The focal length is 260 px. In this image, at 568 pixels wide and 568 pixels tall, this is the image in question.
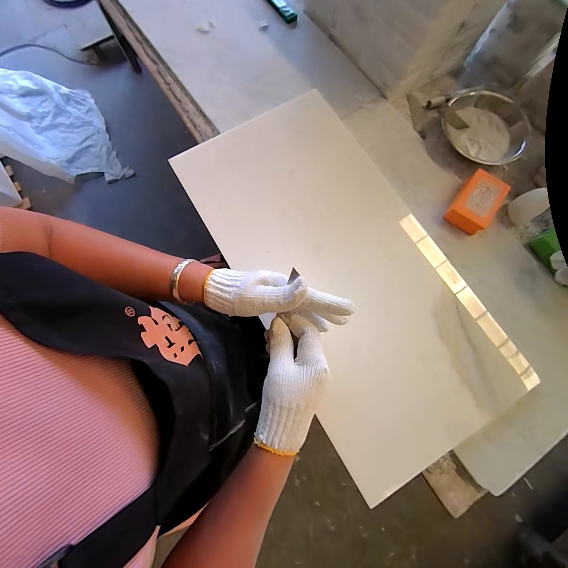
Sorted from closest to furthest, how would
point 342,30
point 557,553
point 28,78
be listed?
point 342,30 < point 557,553 < point 28,78

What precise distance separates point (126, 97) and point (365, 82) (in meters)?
1.711

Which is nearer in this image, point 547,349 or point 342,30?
point 547,349

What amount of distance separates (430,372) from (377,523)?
1.119 metres

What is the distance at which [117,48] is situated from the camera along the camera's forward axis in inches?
61.00

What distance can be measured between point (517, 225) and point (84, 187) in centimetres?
182.1

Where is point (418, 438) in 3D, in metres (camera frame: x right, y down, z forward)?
(0.185, 0.213, 0.354)

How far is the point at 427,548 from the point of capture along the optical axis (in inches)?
43.03

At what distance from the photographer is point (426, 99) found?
51.1 centimetres

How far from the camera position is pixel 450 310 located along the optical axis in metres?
0.380

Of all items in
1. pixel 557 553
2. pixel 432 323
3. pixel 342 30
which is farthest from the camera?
pixel 557 553

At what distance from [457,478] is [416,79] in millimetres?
679

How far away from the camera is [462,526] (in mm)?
1150

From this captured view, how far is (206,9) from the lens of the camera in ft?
1.798

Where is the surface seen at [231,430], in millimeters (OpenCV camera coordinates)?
(-80, 221, 388)

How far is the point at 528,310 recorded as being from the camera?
0.413 m

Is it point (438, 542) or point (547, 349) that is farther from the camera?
point (438, 542)

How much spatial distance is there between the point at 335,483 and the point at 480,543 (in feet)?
2.145

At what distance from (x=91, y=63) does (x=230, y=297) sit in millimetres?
2215

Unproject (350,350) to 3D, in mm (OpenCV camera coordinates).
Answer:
(107, 106, 410)

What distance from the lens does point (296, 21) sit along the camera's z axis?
1.786ft

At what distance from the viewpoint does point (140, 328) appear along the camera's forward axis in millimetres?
247
